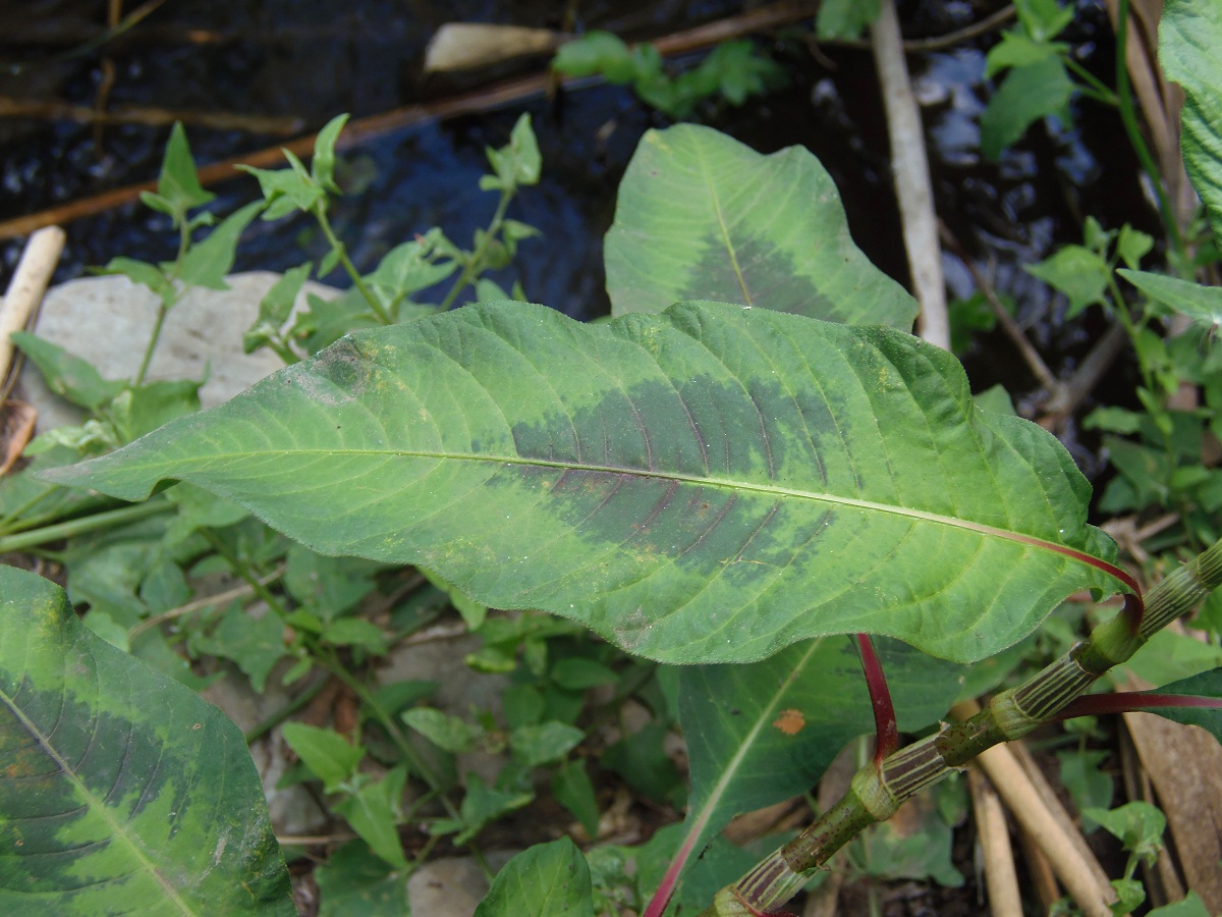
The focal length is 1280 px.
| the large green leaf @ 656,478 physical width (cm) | 5.2 |
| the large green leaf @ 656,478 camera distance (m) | 0.194 |
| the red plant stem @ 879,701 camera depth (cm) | 20.7 |
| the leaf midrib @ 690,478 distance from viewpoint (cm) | 19.4 |
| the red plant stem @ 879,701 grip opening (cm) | 0.3 |
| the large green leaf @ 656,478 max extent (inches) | 6.2 |
